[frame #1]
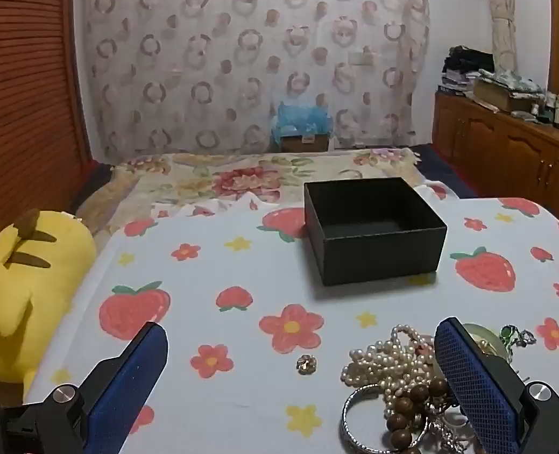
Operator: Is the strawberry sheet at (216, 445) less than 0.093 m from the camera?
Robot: No
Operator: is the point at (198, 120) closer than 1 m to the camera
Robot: No
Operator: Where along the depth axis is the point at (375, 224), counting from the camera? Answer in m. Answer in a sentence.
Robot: From where the picture was taken, the point at (375, 224) is about 0.42 m away.
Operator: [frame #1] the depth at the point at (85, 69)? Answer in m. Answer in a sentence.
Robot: The depth of the point at (85, 69) is 1.79 m.
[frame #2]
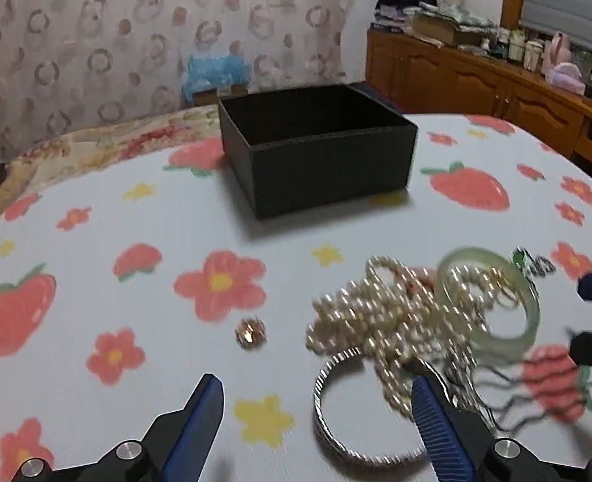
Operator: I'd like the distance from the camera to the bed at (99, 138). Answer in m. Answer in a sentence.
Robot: Looking through the camera, the bed at (99, 138) is about 1.16 m away.
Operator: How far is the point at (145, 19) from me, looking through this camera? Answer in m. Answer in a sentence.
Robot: From the lens, the point at (145, 19) is about 1.56 m away.
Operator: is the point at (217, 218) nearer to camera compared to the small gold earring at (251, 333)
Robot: No
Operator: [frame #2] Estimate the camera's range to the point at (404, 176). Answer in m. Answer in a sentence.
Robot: The point at (404, 176) lies at roughly 0.27 m from the camera.
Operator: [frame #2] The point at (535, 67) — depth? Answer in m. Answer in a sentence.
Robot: From where the picture was taken, the point at (535, 67) is about 1.28 m away.
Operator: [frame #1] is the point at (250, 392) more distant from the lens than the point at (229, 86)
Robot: No
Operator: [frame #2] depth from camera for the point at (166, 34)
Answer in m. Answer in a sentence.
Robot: The camera is separated from the point at (166, 34) by 1.66 m.
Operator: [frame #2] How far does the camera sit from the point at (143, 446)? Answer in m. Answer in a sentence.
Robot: The depth at the point at (143, 446) is 0.07 m.
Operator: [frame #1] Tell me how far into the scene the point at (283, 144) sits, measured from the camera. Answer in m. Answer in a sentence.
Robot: The estimated depth of the point at (283, 144) from the camera is 1.99 m.
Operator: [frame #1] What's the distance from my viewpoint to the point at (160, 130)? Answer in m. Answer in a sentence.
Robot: The distance from the camera to the point at (160, 130) is 2.08 m.
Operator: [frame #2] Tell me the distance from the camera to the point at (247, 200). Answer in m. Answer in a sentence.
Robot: The estimated depth of the point at (247, 200) from the camera is 0.27 m.
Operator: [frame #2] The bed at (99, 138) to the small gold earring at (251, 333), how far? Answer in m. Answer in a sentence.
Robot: The distance separating the bed at (99, 138) and the small gold earring at (251, 333) is roughly 1.30 m.
